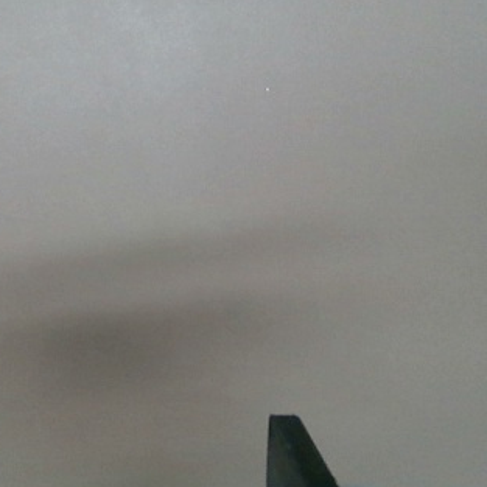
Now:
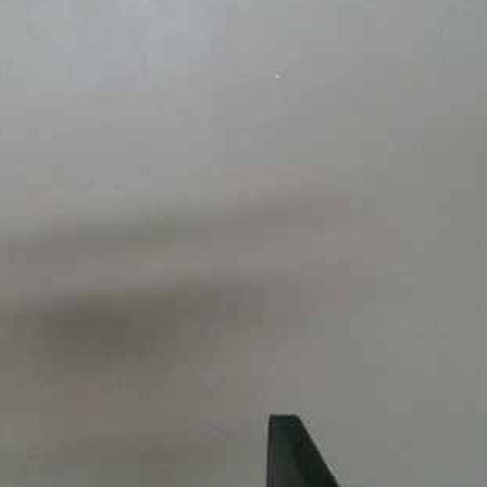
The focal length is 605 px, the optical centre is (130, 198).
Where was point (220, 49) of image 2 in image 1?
[211, 63]
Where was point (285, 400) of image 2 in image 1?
[284, 407]
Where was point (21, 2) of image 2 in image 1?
[20, 21]
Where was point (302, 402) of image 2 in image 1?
[302, 407]
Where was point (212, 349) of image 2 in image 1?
[209, 355]
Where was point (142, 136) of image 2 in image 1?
[138, 148]
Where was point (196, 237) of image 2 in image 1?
[192, 245]
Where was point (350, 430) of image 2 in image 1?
[346, 435]
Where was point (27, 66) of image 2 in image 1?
[26, 81]
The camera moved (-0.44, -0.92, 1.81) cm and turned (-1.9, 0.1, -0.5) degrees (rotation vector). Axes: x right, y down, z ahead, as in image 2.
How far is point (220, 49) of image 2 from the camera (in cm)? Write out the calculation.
Same point in image 1: (211, 63)
Lens distortion: small
Corrected for the turn = (211, 63) rotated by (1.9, -0.1, 0.5) degrees = (212, 43)
Shift in x = 212 - 220 = -8 px, too small to triangulate
Depth: about 52.9 cm
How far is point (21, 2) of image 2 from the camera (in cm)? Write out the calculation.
Same point in image 1: (20, 21)
Lens distortion: small
Corrected for the turn = (20, 21) rotated by (1.9, -0.1, 0.5) degrees = (19, -2)
Shift in y = -2 - 2 = -4 px, too small to triangulate
Depth: about 52.3 cm
